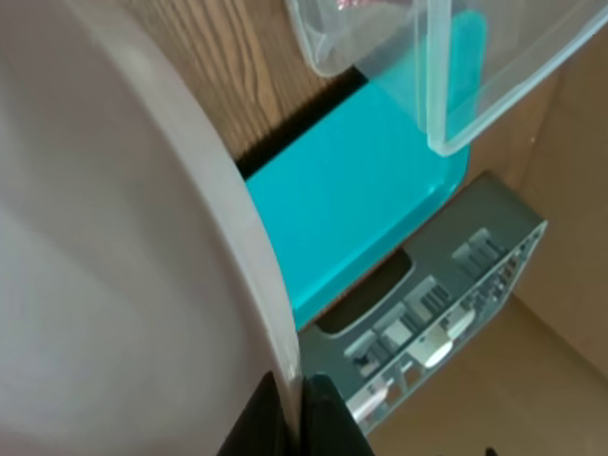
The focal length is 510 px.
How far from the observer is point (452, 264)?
662mm

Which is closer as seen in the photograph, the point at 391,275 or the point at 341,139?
the point at 341,139

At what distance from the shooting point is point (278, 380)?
0.262 ft

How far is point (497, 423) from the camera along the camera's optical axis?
1.174 m

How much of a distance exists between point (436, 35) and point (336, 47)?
12.6cm

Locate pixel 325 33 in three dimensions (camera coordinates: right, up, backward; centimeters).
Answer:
(1.2, 10.9, -28.2)

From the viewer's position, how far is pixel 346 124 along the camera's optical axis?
370mm

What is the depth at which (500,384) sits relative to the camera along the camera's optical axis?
1198mm

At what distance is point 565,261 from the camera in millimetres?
922

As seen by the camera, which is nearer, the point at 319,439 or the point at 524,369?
the point at 319,439

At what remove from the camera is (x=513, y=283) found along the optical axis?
0.907m

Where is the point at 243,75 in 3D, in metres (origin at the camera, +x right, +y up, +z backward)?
(-0.034, 0.084, -0.277)

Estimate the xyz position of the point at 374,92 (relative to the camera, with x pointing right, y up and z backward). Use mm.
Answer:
(51, 98, -368)

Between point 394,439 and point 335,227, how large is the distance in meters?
0.876

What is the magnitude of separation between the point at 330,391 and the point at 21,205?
0.269ft

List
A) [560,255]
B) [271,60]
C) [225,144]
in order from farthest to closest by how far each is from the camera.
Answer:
[560,255] → [225,144] → [271,60]

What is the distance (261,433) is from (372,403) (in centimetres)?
84.0

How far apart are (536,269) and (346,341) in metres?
0.564

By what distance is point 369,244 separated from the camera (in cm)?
58.9

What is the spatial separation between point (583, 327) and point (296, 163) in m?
0.923

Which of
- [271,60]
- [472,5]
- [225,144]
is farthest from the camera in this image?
[472,5]

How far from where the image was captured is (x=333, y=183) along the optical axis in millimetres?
426

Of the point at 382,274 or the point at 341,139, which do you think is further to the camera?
the point at 382,274
